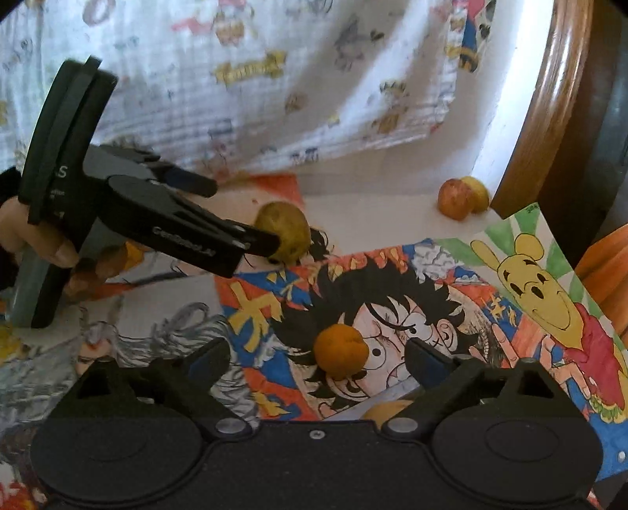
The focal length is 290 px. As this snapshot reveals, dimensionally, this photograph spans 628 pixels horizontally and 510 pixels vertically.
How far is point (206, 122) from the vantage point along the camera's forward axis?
247 mm

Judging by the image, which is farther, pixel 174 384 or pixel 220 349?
pixel 220 349

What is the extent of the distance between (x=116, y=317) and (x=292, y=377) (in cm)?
14.3

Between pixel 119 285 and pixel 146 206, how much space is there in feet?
0.439

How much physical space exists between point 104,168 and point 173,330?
0.121 metres

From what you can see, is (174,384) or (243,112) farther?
(243,112)

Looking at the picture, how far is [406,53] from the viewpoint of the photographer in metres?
0.263

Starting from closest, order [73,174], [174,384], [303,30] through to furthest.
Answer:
[174,384] < [73,174] < [303,30]

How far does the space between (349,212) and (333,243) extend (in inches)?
3.23

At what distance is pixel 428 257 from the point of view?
12.77 inches

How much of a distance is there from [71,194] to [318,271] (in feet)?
0.698

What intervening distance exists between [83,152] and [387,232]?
32.6 centimetres

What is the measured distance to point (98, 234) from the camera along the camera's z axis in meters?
0.140

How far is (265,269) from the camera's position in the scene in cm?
26.4

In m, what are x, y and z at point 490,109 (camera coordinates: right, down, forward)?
(0.305, -0.284, 0.393)

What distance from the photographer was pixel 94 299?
0.194 meters

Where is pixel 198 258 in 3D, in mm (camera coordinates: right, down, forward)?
(-62, -6, 146)

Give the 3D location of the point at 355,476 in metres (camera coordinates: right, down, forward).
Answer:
(0.007, 0.036, 0.042)

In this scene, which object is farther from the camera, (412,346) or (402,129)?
(402,129)

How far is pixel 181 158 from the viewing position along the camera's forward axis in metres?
0.263

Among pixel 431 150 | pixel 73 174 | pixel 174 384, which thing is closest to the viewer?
pixel 174 384

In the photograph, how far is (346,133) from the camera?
31.9 cm

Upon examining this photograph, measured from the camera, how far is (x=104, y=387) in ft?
0.205
